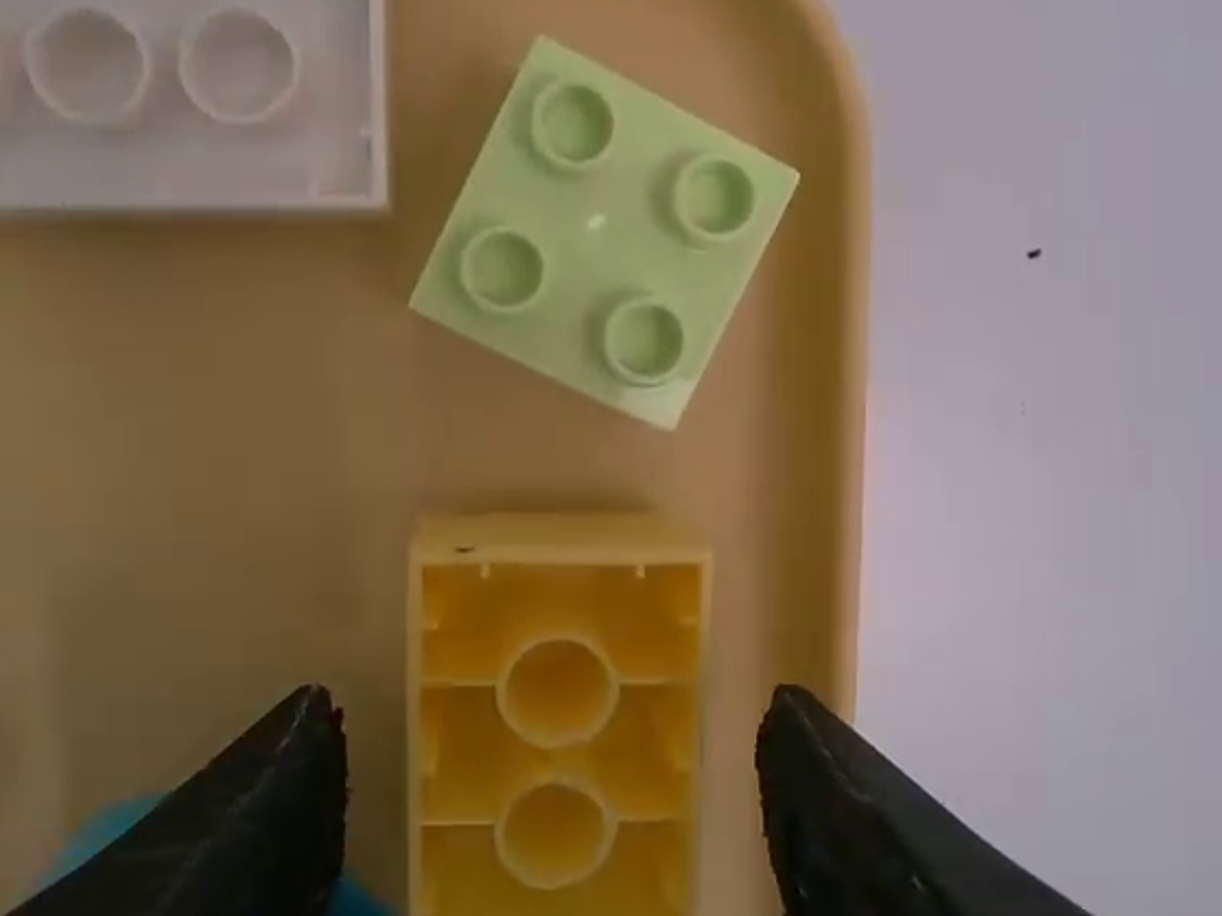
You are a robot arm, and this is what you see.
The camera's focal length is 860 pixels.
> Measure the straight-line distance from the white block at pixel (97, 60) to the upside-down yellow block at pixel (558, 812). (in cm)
Roughly 9.8 cm.
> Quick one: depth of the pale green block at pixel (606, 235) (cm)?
Roughly 9.1 cm from the viewpoint.
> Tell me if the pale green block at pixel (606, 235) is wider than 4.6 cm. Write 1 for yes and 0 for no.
0
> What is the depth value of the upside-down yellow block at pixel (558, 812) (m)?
The depth is 0.095 m.
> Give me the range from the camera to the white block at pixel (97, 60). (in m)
It's about 0.093 m away.
